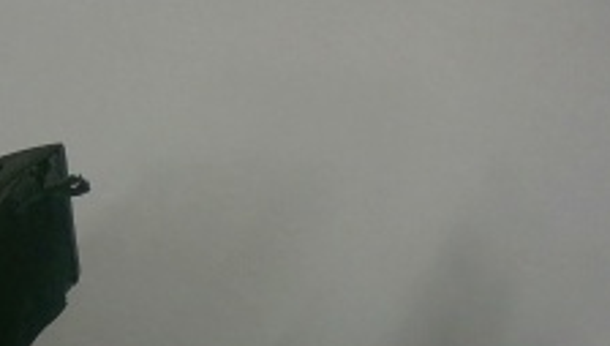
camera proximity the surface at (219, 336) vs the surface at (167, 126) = surface at (219, 336)
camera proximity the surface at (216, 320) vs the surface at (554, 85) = surface at (216, 320)
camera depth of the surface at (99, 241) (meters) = 0.162
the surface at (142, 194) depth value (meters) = 0.171
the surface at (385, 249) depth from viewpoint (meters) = 0.166
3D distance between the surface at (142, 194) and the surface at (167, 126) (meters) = 0.025
